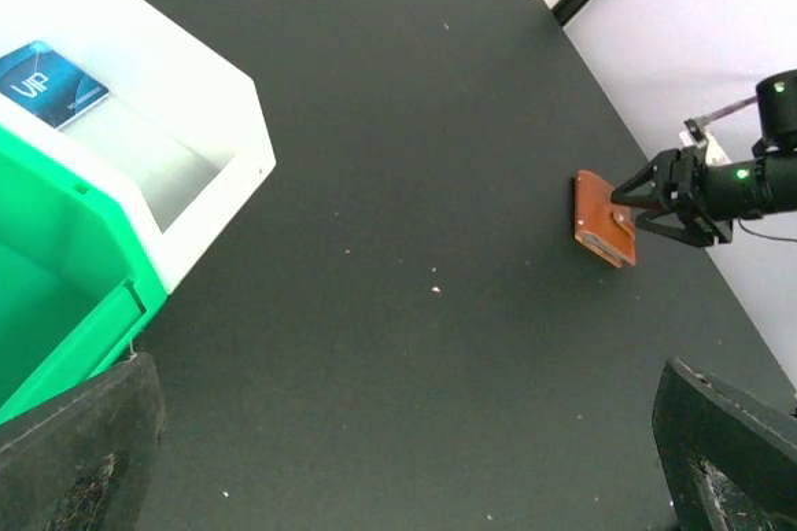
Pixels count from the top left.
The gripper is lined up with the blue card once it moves 22.9 cm to the left and 0.4 cm up.
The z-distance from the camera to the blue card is 32.3 cm.
